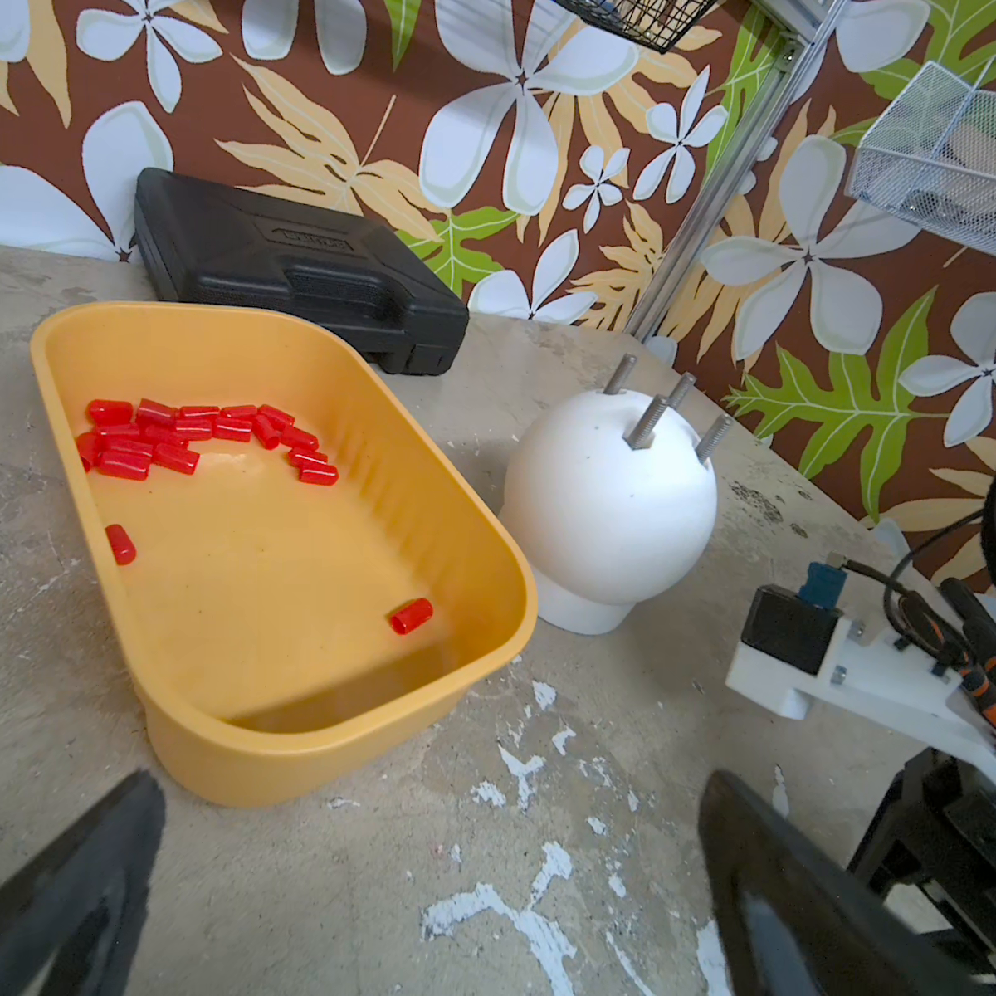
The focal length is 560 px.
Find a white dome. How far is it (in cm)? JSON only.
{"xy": [609, 516], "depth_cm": 27.7}
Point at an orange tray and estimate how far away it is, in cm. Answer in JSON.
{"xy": [302, 758], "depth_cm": 15.9}
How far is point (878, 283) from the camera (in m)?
0.656
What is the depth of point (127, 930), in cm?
8.5
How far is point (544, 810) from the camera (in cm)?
24.3
